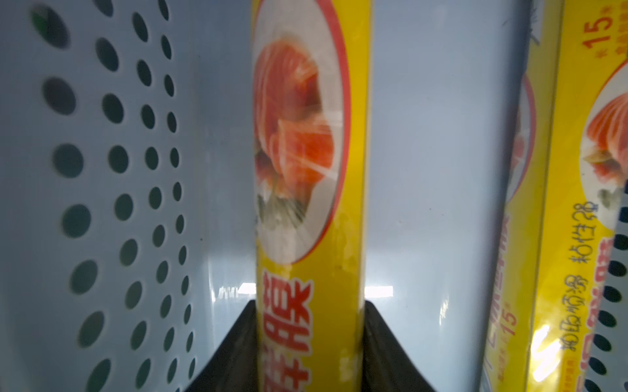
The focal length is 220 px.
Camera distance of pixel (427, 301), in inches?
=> approx. 5.6 inches
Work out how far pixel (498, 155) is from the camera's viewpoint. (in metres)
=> approx. 0.131 metres
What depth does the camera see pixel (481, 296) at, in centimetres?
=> approx. 14.4 centimetres
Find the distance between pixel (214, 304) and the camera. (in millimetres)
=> approx. 127 millimetres
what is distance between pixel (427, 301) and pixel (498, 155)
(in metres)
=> approx. 0.095 metres
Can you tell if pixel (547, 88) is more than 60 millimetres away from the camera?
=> yes
